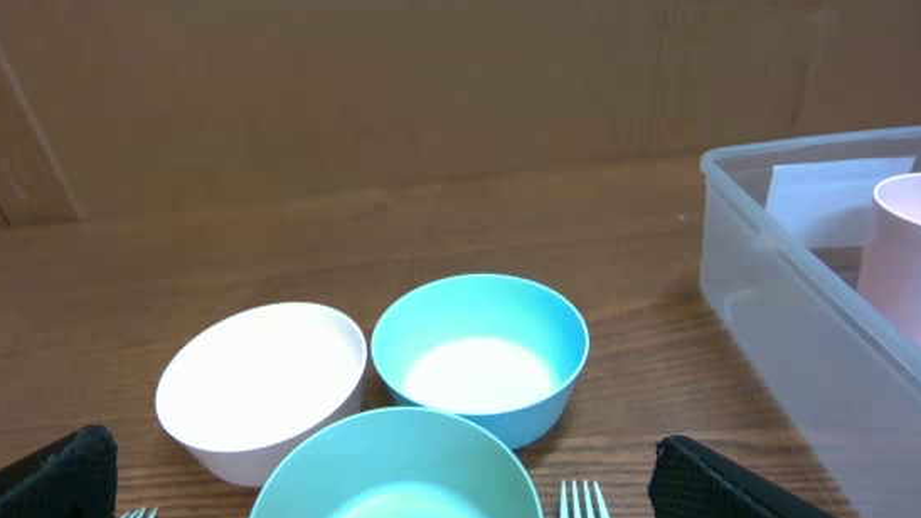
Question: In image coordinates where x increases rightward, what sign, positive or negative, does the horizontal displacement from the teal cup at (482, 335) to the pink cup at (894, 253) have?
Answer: positive

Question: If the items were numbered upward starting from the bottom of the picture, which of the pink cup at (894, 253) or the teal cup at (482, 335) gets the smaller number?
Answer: the teal cup

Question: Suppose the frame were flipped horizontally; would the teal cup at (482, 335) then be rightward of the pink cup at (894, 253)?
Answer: yes

